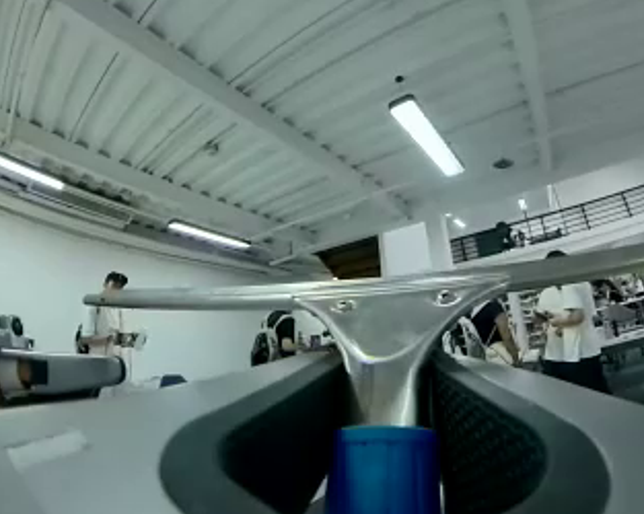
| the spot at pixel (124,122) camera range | 8.0 ft |
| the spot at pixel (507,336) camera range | 7.0 ft |
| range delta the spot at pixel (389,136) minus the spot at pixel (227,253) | -9.1 ft |
